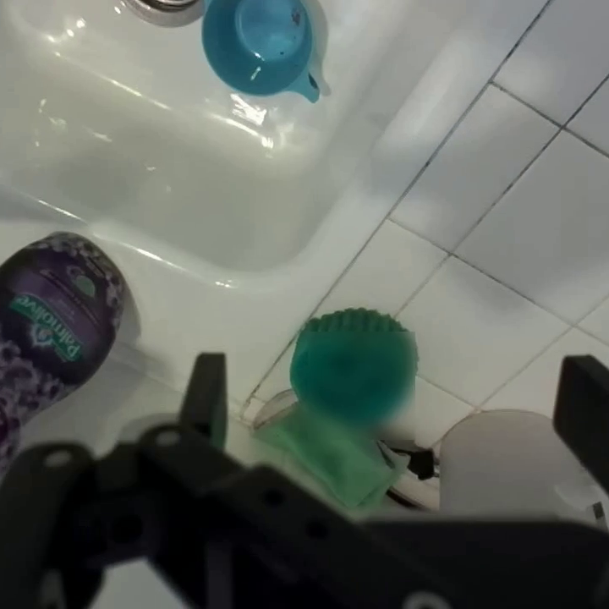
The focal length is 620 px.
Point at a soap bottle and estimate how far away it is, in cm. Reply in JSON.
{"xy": [41, 326], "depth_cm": 43.2}
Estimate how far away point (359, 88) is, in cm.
56.7
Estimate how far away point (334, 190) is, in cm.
48.9
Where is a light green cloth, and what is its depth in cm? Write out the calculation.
Pixel: (334, 449)
Endpoints: (287, 414), (386, 490)
Size in pixels = sqrt((386 - 287)^2 + (490 - 414)^2) = 125 px
True size ≈ 10.8 cm
Distance from the camera = focal length * true size / size in pixels = 620 * 10.8 / 125 = 53.6 cm
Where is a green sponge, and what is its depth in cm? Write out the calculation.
Pixel: (353, 358)
Endpoints: (295, 348), (412, 384)
Size in pixels = sqrt((412 - 295)^2 + (384 - 348)^2) = 122 px
True size ≈ 9.5 cm
Distance from the camera = focal length * true size / size in pixels = 620 * 9.5 / 122 = 48.3 cm
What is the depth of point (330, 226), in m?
0.457
